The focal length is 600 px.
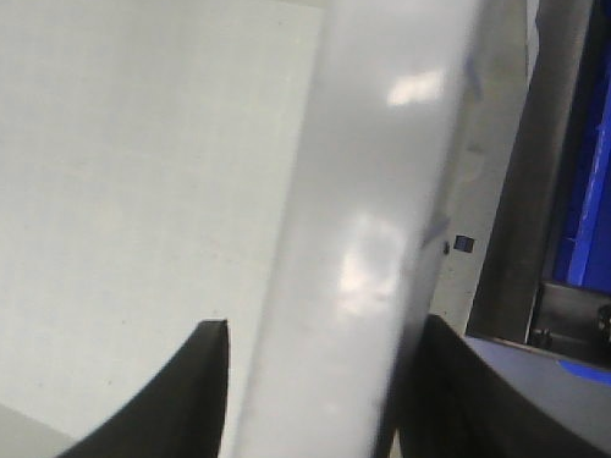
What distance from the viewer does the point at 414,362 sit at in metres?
0.106

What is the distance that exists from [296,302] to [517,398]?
0.039 meters

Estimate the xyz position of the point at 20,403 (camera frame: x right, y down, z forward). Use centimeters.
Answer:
(-16.4, 10.0, 35.9)

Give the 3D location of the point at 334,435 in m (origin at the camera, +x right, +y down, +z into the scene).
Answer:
(0.004, 0.027, 0.082)

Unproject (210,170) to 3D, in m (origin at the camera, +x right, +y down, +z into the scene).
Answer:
(-0.049, -0.031, 0.314)

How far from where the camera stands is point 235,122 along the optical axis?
30.9 cm

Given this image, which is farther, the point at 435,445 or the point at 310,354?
the point at 435,445

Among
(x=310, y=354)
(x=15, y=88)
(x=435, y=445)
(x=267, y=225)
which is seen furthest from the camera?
(x=15, y=88)

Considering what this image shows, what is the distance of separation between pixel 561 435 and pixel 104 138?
298mm

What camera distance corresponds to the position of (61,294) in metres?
0.344

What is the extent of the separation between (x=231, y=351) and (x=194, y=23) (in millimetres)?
171

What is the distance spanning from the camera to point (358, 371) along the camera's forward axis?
0.080m

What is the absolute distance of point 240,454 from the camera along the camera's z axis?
0.269 ft

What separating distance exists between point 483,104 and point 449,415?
24.5cm

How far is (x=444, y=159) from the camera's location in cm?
7.2

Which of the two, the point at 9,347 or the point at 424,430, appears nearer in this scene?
the point at 424,430

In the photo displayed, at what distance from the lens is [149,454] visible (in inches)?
3.01

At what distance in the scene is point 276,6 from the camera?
0.968 feet

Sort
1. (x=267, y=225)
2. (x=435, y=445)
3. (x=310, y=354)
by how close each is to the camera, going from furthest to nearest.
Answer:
(x=267, y=225) → (x=435, y=445) → (x=310, y=354)

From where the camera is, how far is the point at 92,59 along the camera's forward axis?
332 mm

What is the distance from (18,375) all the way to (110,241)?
101 mm

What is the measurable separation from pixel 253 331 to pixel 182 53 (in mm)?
150

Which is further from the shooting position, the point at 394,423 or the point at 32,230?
the point at 32,230
